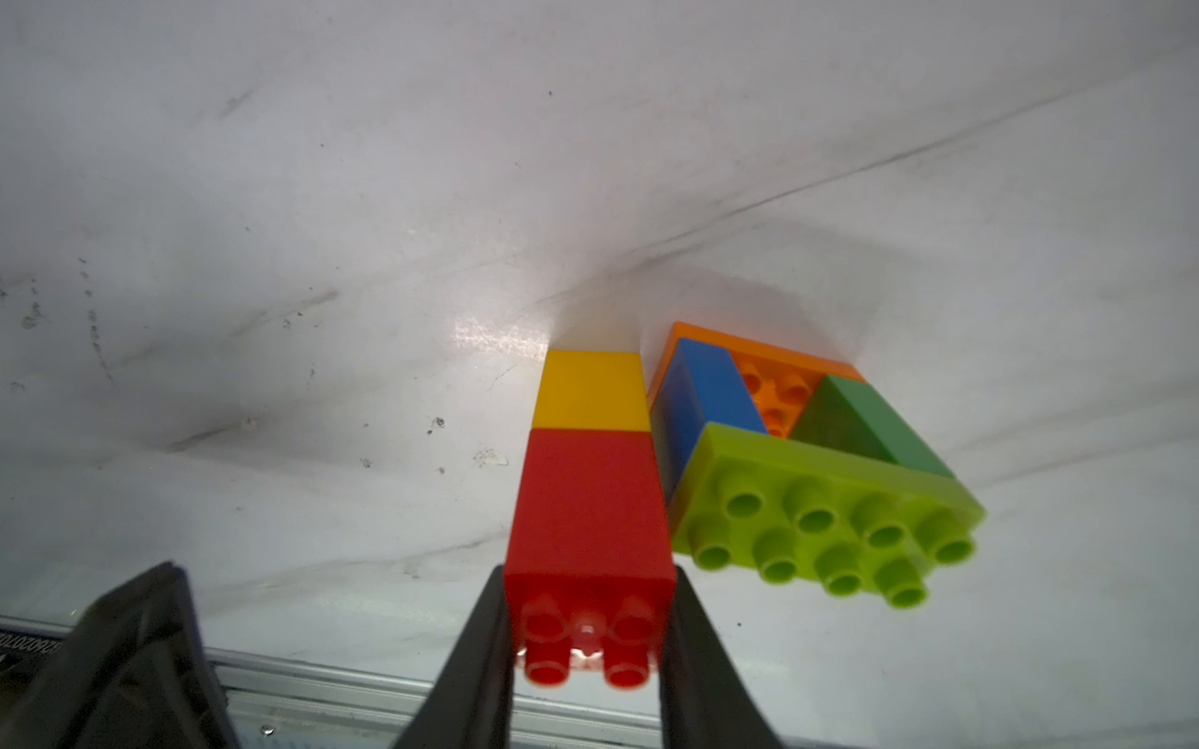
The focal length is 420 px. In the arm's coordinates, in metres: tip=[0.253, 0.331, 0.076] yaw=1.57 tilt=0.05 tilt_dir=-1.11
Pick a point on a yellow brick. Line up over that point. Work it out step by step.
Yellow brick: pixel (591, 389)
Going straight down, the gripper lands at: (588, 598)
Gap right in the image ≈ -0.001 m
Gap up in the image ≈ 0.025 m
Image right, in the arm's axes = (cos(yaw), sin(yaw)) = (cos(1.57), sin(1.57)) = (0.001, 1.000)
Image up, in the arm's axes = (-sin(yaw), cos(yaw)) = (-1.000, 0.001)
Move = gap right × image right + gap up × image up = -0.001 × (0.001, 1.000) + 0.025 × (-1.000, 0.001) = (-0.025, -0.001) m
New position = tip + move = (0.253, 0.331) + (-0.025, -0.001) = (0.228, 0.330) m
Distance to move = √((-0.025)² + (-0.001)²) = 0.025 m
Lined up before moving (within 0.02 m)? 0.025 ≥ 0.02, so no
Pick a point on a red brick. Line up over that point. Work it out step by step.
Red brick: pixel (587, 518)
Going straight down, the gripper lands at: (588, 598)
Gap right in the image ≈ 0.000 m
Gap up in the image ≈ 0.024 m
Image right, in the arm's axes = (cos(yaw), sin(yaw)) = (cos(1.57), sin(1.57)) = (0.001, 1.000)
Image up, in the arm's axes = (-sin(yaw), cos(yaw)) = (-1.000, 0.001)
Move = gap right × image right + gap up × image up = 0.000 × (0.001, 1.000) + 0.024 × (-1.000, 0.001) = (-0.024, 0.000) m
New position = tip + move = (0.253, 0.331) + (-0.024, 0.000) = (0.229, 0.331) m
Distance to move = √((-0.024)² + 0.000²) = 0.024 m
Lined up before moving (within 0.02 m)? 0.024 ≥ 0.02, so no
